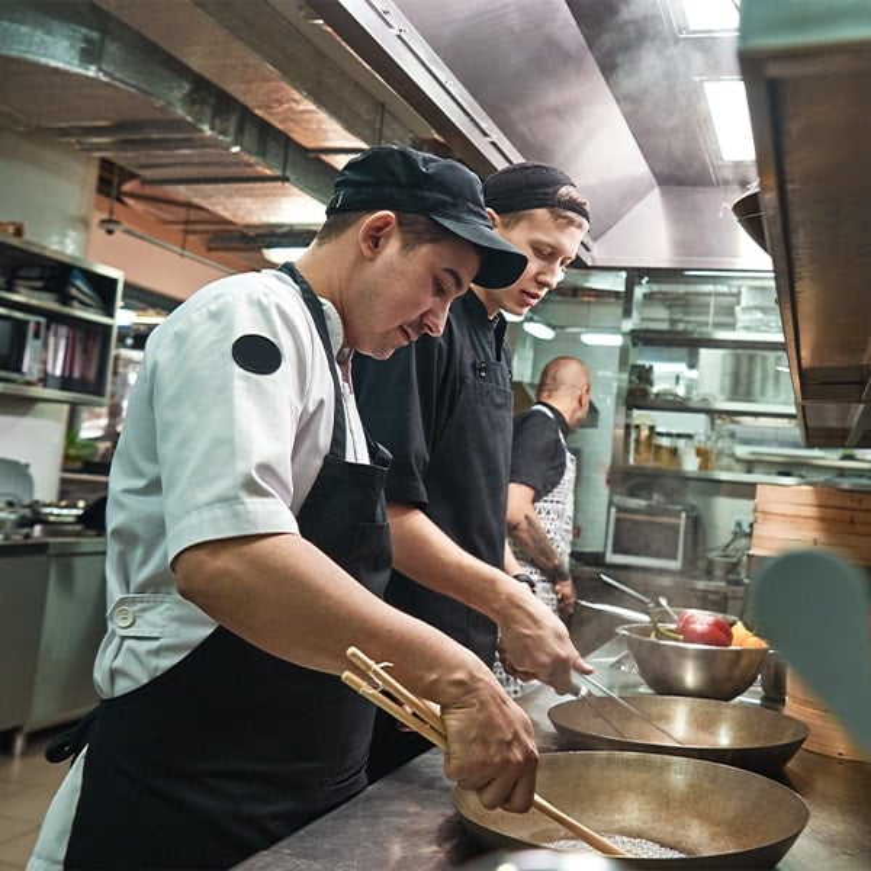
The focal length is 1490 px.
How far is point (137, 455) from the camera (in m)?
1.550
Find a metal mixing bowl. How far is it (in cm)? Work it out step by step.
Position in the image: (691, 665)
Opposite edges: (617, 633), (757, 677)
Size in the image = √((757 − 617)² + (677 − 633)²) = 147 px
Physical size ≈ 20.1 cm
Depth = focal length × physical size ÷ size in the image = 1490 × 20.1 ÷ 147 = 203.7 cm
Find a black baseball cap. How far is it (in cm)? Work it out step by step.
Position in the image: (430, 201)
Opposite edges: (350, 160), (526, 259)
Size in the image = √((526 − 350)² + (259 − 160)²) = 202 px
Physical size ≈ 22.4 cm
Depth = focal length × physical size ÷ size in the image = 1490 × 22.4 ÷ 202 = 165.2 cm
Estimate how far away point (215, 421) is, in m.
1.394
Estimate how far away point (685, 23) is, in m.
2.096
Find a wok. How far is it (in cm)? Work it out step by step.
Position in the image: (652, 809)
Opposite edges: (452, 797), (806, 818)
Size in the image = √((806 − 452)² + (818 − 797)²) = 355 px
Physical size ≈ 36.8 cm
Depth = focal length × physical size ÷ size in the image = 1490 × 36.8 ÷ 355 = 154.5 cm
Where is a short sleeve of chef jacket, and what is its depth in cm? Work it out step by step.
Position in the image: (235, 410)
Opposite edges: (221, 537), (253, 273)
Size in the image = √((253 − 221)² + (537 − 273)²) = 266 px
Physical size ≈ 25.5 cm
Depth = focal length × physical size ÷ size in the image = 1490 × 25.5 ÷ 266 = 142.8 cm
